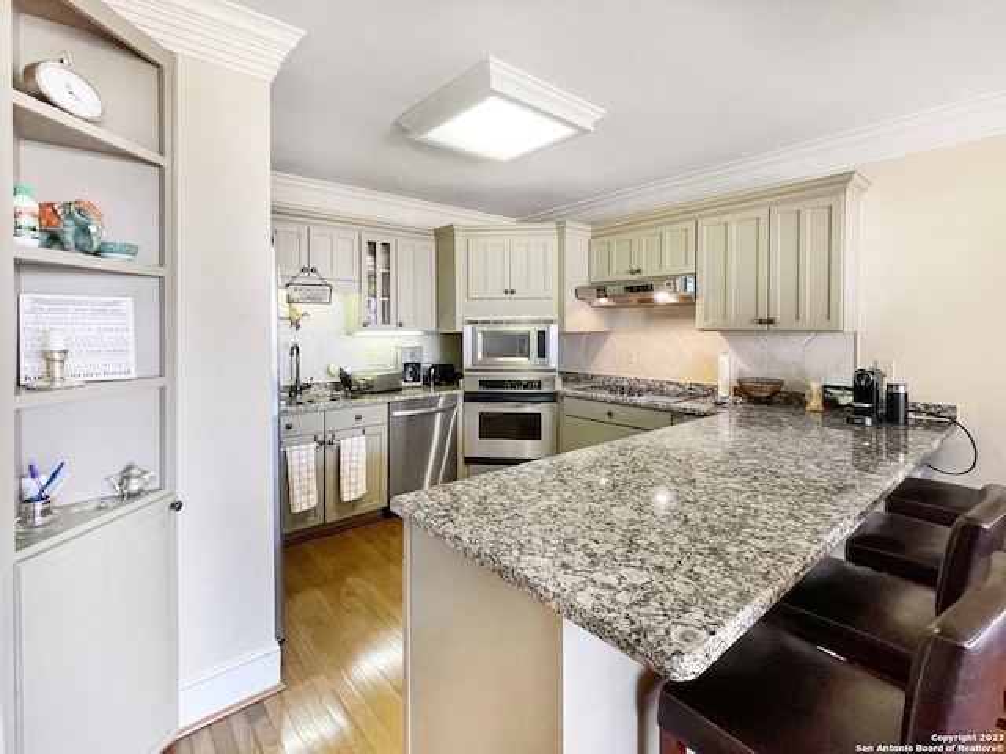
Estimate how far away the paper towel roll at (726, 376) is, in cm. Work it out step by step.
Opposite edges: (726, 353), (725, 398)
Actual size ≈ 30.3 cm
Apparent size = √((726 - 725)² + (398 - 353)²) = 45 px
Focal length ≈ 490 px
Distance = focal length × actual size / apparent size = 490 × 30.3 / 45 = 329.9 cm
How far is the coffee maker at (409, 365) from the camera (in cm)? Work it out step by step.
Opposite edges: (409, 345), (411, 386)
Actual size ≈ 35.6 cm
Apparent size = √((411 - 409)² + (386 - 345)²) = 41 px
Distance = focal length × actual size / apparent size = 490 × 35.6 / 41 = 425.5 cm
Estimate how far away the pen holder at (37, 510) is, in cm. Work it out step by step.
Opposite edges: (20, 512), (54, 512)
Actual size ≈ 8.9 cm
Apparent size = 54 - 20 = 34 px
Distance = focal length × actual size / apparent size = 490 × 8.9 / 34 = 128.3 cm
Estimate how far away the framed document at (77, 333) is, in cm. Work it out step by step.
Opposite edges: (18, 339), (135, 339)
Actual size ≈ 33.7 cm
Apparent size = 135 - 18 = 117 px
Distance = focal length × actual size / apparent size = 490 × 33.7 / 117 = 141.1 cm
